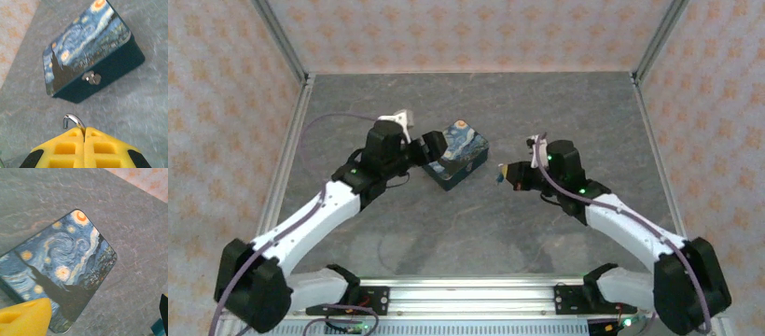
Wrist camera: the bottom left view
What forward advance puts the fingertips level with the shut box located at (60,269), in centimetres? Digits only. 10.8
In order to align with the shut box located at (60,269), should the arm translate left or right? left
